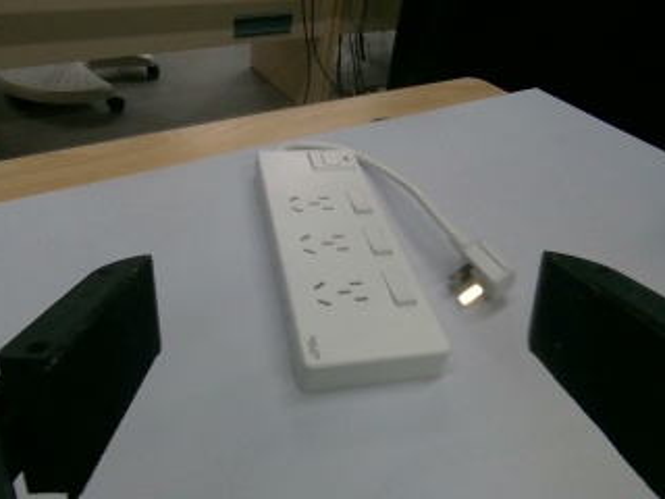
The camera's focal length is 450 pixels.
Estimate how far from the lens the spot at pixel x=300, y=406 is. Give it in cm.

24.1

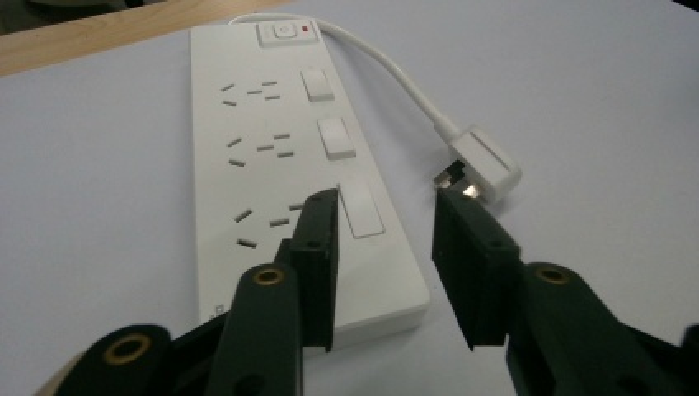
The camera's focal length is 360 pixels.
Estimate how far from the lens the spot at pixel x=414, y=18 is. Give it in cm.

31.4

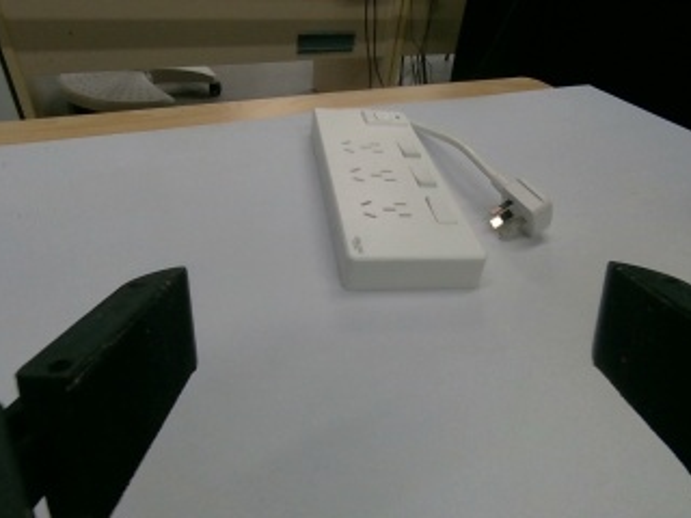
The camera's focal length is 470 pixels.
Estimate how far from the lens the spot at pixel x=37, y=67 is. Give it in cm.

121.7

